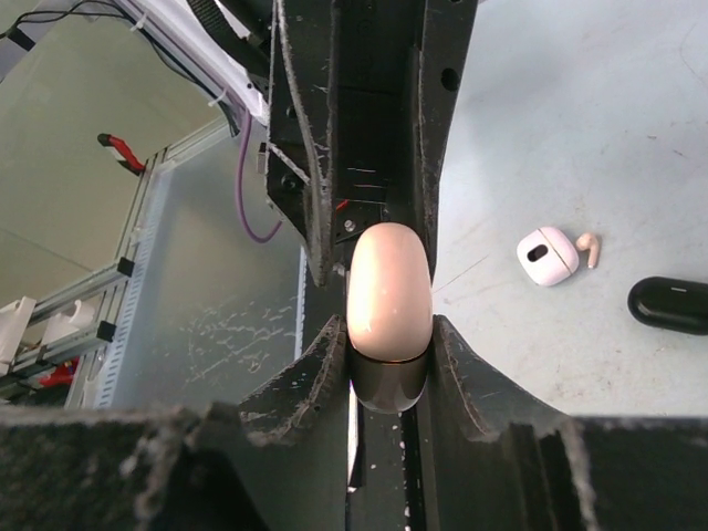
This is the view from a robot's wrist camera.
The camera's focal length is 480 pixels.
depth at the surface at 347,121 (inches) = 8
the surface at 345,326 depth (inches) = 5
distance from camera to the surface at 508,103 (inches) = 21
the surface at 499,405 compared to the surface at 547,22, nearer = surface at 499,405
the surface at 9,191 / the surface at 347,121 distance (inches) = 56
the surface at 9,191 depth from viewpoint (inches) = 52
